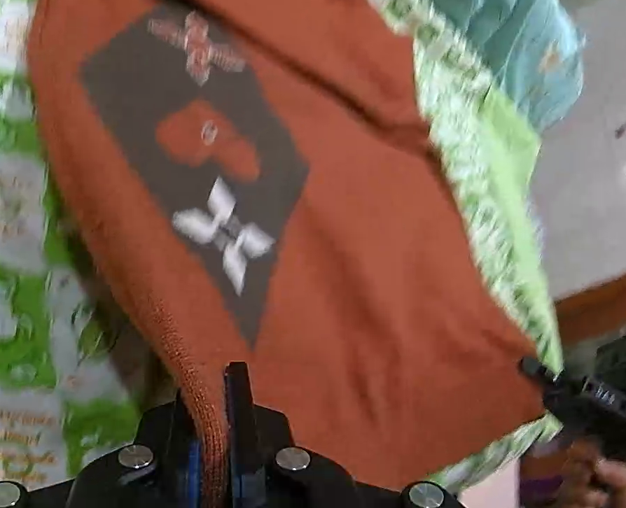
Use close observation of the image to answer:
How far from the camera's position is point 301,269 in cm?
25.2

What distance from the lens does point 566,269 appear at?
1985 mm

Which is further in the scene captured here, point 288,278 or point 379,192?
point 379,192

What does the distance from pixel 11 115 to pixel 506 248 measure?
0.710m

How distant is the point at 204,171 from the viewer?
0.218m

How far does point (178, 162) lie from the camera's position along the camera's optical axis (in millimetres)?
206

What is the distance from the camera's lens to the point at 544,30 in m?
0.760

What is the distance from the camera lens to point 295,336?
226mm

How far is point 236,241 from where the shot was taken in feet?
0.722

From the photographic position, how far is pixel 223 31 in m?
0.277

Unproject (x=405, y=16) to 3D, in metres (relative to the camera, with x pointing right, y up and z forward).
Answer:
(0.171, 0.385, 0.627)

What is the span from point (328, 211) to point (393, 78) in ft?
0.940

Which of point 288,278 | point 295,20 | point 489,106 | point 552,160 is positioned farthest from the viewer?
point 552,160

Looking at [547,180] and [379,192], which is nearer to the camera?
[379,192]

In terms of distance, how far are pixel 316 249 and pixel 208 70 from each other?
0.132 meters

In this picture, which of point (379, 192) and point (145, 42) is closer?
point (145, 42)

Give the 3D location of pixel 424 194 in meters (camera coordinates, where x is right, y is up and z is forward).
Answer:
(0.123, 0.064, 0.458)

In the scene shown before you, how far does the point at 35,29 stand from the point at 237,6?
0.567 ft

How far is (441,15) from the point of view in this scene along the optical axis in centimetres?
67.6

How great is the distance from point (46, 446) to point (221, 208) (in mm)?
143

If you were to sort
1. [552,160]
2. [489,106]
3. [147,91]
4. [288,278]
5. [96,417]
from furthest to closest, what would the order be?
[552,160] → [489,106] → [288,278] → [147,91] → [96,417]

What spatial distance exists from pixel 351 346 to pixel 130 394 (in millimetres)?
137

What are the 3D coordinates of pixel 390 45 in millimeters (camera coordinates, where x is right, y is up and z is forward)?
(111, 265, 507)
